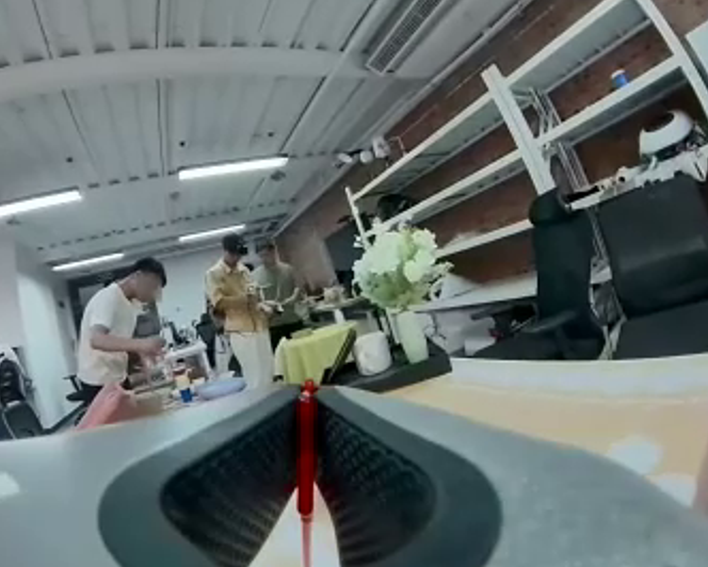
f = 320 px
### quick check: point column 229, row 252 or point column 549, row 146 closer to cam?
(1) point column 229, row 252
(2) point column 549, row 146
2

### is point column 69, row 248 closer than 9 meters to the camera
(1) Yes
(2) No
1

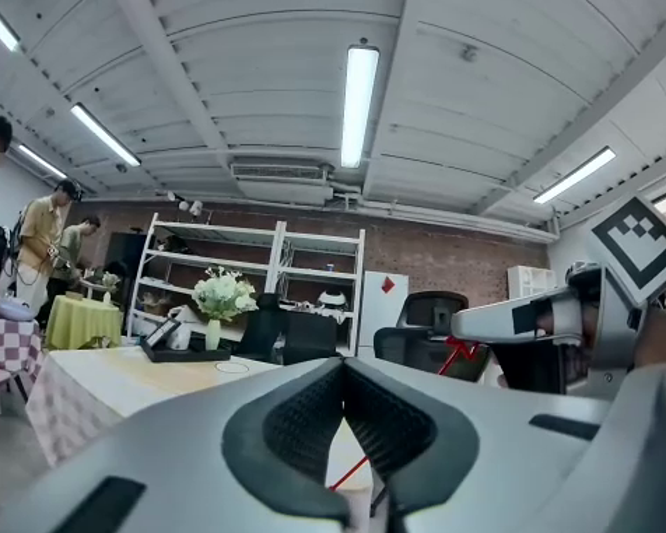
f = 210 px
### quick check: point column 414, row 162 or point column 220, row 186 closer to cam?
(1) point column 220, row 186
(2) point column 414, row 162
2

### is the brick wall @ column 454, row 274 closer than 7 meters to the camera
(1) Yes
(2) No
1

